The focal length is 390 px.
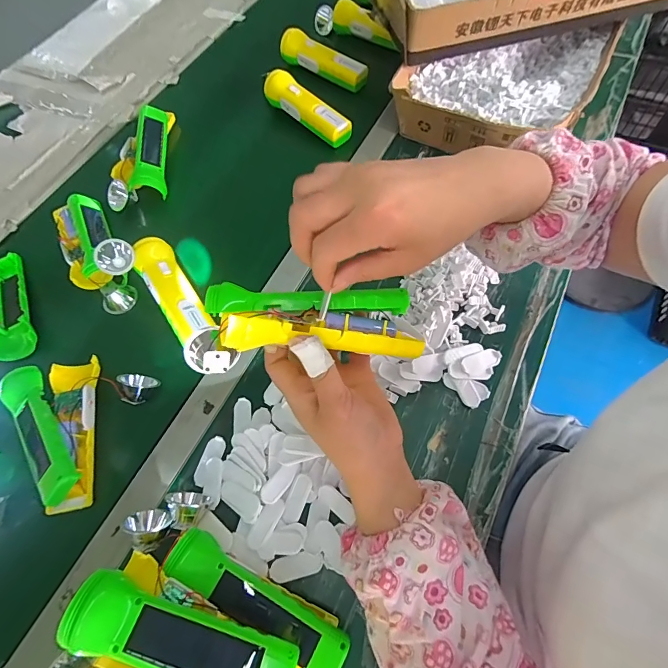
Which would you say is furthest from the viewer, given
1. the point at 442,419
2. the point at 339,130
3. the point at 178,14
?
the point at 178,14

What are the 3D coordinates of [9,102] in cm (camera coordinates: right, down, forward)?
(-59.6, -42.5, 71.8)

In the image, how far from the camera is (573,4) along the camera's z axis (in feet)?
1.775

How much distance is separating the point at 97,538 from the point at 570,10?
0.877 meters

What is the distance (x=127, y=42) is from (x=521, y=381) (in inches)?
37.69

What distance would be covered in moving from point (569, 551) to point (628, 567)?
0.171 ft

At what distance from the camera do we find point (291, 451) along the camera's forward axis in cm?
38.7

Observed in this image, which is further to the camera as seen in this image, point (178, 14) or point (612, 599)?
point (178, 14)

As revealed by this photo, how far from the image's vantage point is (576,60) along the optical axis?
0.597 meters

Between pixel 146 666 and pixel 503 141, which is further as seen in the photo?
pixel 503 141

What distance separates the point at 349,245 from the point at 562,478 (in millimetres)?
267

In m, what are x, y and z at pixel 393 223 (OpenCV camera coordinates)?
(0.035, -0.065, 0.230)

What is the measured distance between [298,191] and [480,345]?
28.6cm

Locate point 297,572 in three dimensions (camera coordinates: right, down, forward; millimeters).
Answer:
(-35, 223, 366)

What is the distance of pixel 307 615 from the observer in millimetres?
320

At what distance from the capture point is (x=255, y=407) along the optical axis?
42.9 cm

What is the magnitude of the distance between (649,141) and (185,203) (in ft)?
5.328

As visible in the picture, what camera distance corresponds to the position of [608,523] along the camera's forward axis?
0.797 ft

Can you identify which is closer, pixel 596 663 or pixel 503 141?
pixel 596 663

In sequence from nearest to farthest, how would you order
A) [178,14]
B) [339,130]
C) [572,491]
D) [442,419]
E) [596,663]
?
[596,663] → [572,491] → [442,419] → [339,130] → [178,14]

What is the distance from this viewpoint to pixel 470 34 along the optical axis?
1.799ft

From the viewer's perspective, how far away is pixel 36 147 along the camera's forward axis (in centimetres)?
66.0

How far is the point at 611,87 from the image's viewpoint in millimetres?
632
